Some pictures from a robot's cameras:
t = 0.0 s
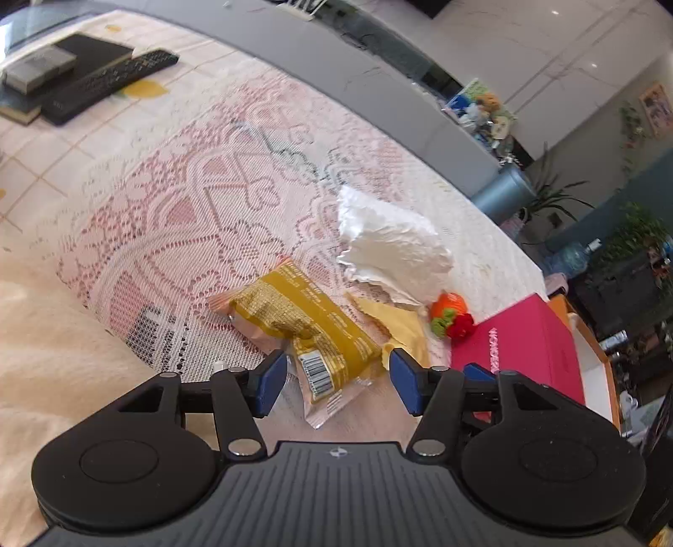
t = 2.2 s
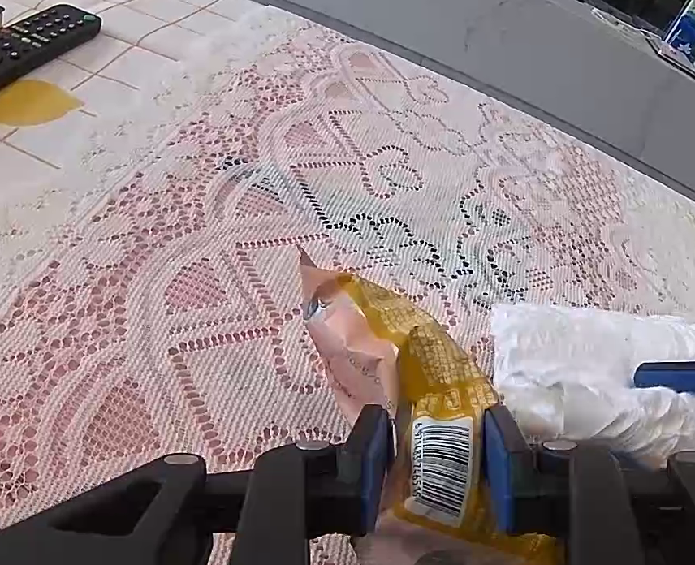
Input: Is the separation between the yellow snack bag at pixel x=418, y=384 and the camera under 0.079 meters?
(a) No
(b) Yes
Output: a
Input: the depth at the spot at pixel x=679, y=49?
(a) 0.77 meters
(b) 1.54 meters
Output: b
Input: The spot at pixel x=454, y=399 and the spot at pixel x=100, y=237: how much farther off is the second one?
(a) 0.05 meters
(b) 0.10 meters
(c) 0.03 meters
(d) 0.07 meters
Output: b
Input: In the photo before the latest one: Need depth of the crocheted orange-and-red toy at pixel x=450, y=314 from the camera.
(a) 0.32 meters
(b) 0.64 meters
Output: a
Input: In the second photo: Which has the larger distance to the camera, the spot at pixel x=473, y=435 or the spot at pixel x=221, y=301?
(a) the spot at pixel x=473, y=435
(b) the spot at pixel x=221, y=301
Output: b
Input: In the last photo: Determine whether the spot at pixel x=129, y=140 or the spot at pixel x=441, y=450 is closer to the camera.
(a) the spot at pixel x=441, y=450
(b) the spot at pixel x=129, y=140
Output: a
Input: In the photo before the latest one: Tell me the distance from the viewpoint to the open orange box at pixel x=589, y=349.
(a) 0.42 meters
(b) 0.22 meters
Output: a
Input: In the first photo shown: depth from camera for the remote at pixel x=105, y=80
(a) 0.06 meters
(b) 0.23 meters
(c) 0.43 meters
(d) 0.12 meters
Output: b
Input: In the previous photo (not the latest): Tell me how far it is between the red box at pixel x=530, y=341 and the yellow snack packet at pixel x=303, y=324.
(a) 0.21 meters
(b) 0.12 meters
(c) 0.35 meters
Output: a
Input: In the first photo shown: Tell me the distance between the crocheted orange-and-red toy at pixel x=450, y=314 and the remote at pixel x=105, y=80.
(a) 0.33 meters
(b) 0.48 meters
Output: b
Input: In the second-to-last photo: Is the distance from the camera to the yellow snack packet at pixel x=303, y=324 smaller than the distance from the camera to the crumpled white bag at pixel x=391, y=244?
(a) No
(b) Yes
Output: b
